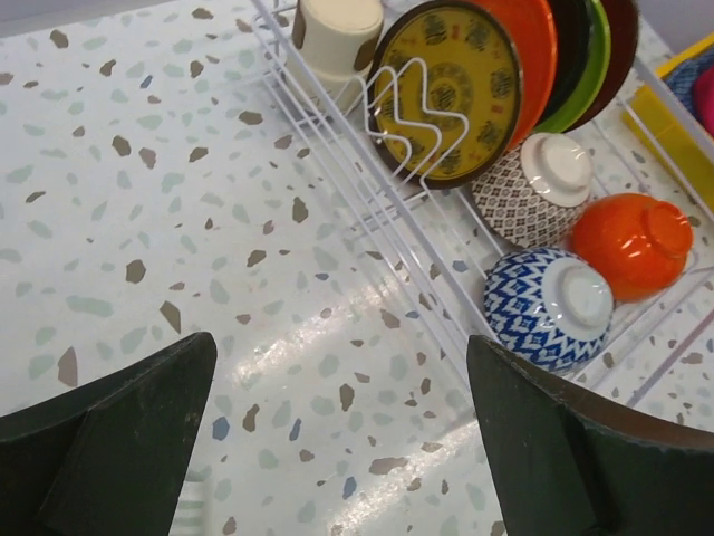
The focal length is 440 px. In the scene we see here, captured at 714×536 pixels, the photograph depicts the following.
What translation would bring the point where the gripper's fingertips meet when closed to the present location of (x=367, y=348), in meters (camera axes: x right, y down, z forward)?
(0.011, 0.039, 0.211)

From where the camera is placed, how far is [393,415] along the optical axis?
34.7cm

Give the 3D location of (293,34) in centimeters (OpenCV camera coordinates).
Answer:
(-5.7, -19.2, 34.9)

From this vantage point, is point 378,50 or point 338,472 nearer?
point 338,472

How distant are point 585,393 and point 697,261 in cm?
52.3

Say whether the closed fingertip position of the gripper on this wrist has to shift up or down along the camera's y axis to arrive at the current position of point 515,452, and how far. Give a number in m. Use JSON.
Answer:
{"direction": "down", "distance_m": 0.019}

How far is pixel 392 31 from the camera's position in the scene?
375mm

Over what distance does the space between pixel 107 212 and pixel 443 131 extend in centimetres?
28.6

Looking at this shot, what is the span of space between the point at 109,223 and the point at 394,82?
0.845 ft

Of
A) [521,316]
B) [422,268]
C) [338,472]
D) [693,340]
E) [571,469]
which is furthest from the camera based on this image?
[693,340]

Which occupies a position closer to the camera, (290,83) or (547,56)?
(547,56)

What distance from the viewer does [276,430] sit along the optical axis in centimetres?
32.1

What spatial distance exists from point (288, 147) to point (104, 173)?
0.155m

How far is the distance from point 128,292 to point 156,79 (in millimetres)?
200

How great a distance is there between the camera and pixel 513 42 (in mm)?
319

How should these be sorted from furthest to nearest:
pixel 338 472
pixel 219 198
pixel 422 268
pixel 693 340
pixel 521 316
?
pixel 693 340 → pixel 422 268 → pixel 219 198 → pixel 521 316 → pixel 338 472

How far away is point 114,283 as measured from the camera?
32.5 centimetres

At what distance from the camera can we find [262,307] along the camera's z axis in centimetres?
34.8

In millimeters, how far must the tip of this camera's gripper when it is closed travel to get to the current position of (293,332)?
207

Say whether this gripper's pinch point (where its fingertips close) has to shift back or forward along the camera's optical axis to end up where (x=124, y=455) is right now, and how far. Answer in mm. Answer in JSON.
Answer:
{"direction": "back", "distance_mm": 57}

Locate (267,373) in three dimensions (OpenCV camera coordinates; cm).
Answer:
(-7.4, 7.8, 33.3)

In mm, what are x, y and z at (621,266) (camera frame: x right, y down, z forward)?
(232, -5, 388)

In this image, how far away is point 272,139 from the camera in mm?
402

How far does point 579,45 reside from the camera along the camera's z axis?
1.187 feet

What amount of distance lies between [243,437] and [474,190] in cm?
28.8

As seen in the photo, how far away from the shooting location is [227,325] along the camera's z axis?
336 millimetres
